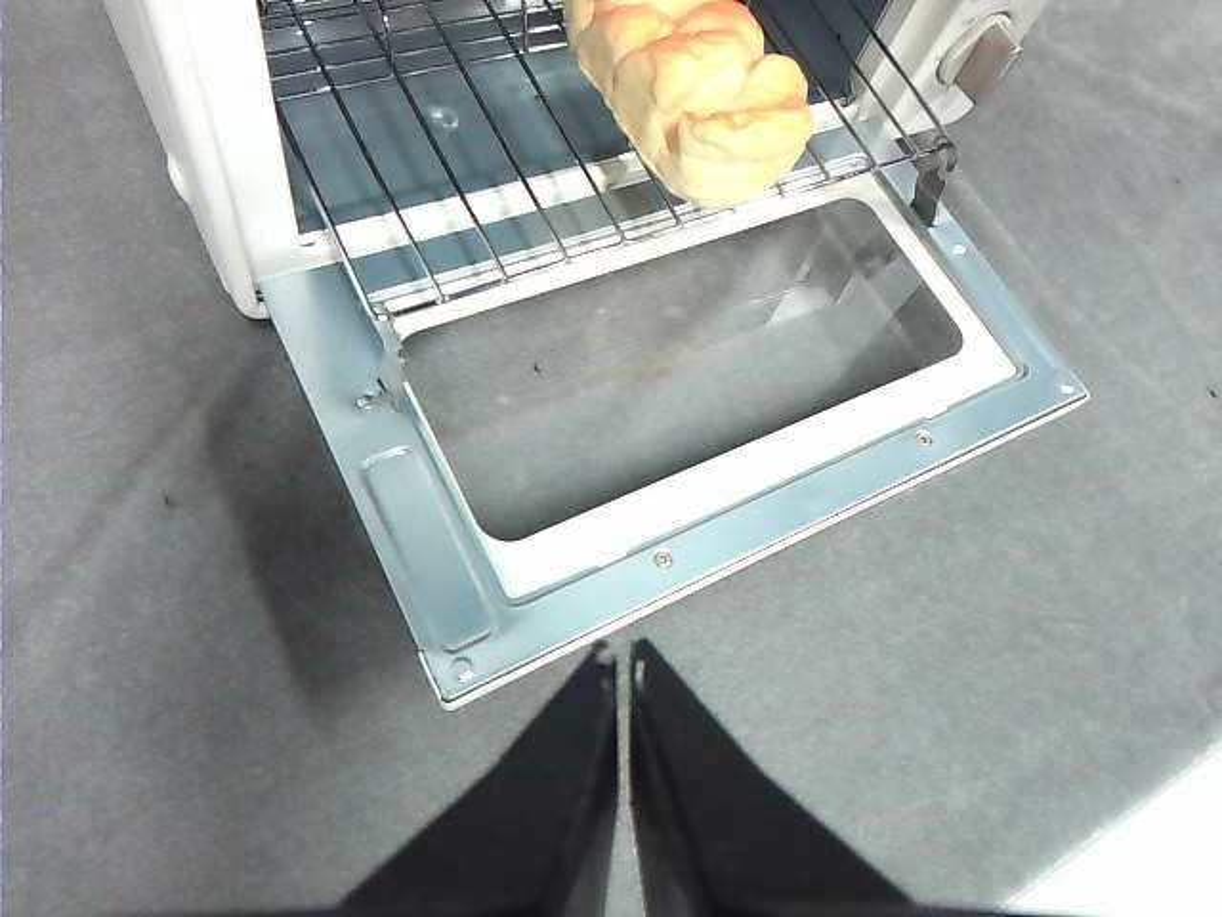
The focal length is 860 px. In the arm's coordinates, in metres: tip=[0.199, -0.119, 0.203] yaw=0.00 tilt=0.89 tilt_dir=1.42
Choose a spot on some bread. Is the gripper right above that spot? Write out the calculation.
Bread: pixel (699, 86)
Spot straight below the gripper: (527, 812)
Offset right in the picture ≈ 0.035 m
Offset up in the picture ≈ 0.210 m
Picture right, in the arm's axes = (cos(yaw), sin(yaw)) = (cos(0.00), sin(0.00)) = (1.000, 0.000)
Picture up, in the arm's axes = (-sin(yaw), cos(yaw)) = (0.000, 1.000)
Move = offset right * picture right + offset up * picture up = 0.035 * (1.000, 0.000) + 0.210 * (0.000, 1.000) = (0.035, 0.210) m
New position = tip + move = (0.199, -0.119) + (0.035, 0.210) = (0.234, 0.091) m
Length of the move = sqrt(0.035^2 + 0.210^2) = 0.213 m
Lined up (within 0.02 m)? 0.213 >= 0.02, so no
